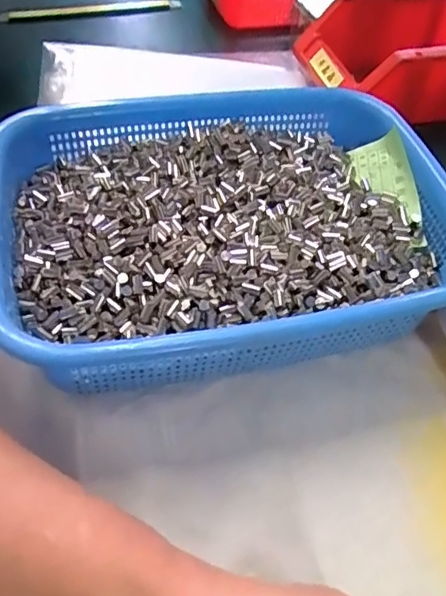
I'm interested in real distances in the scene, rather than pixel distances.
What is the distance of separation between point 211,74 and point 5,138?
24.7 cm

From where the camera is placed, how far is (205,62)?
21.14 inches

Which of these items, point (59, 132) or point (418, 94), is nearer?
point (59, 132)

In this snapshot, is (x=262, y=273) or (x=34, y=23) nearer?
(x=262, y=273)

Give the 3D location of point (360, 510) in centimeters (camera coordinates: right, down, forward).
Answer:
(7.1, 10.9, 29.6)

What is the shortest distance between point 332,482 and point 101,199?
0.711 feet

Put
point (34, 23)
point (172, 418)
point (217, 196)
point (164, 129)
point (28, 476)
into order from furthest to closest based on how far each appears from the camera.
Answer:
point (34, 23) → point (164, 129) → point (217, 196) → point (172, 418) → point (28, 476)

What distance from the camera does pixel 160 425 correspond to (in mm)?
321

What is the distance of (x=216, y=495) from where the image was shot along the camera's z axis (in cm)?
29.7

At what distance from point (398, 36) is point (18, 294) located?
1.416 ft

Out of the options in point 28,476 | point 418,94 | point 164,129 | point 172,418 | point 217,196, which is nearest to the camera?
point 28,476

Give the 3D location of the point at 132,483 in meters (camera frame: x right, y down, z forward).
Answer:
(-0.046, 0.095, 0.298)

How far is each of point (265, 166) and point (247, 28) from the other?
12.26 inches

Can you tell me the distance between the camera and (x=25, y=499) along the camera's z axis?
0.781 ft

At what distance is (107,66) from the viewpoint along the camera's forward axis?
20.22 inches

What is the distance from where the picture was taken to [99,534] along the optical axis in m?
0.23

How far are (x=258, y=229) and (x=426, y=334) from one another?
12.9 cm

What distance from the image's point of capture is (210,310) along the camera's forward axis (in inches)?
12.52

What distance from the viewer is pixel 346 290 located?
1.075 feet

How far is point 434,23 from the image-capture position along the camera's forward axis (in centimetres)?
53.7

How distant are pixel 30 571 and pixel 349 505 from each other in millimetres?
158

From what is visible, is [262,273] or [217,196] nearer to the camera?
[262,273]

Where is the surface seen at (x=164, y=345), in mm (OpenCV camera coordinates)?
(-28, 22, 271)
